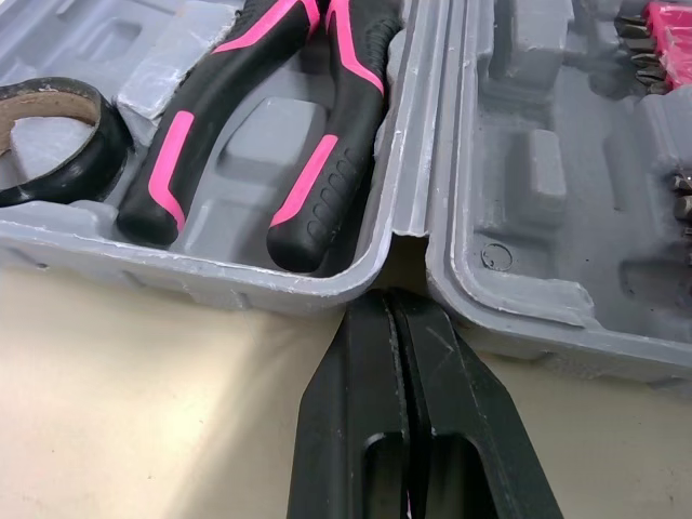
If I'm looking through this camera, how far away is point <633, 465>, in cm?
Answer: Depth: 8.8 cm.
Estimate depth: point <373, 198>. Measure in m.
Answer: About 0.087 m.
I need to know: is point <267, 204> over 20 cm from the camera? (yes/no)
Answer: No
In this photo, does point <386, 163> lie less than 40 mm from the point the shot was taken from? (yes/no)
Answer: No
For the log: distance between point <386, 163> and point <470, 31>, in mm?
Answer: It's about 63 mm.
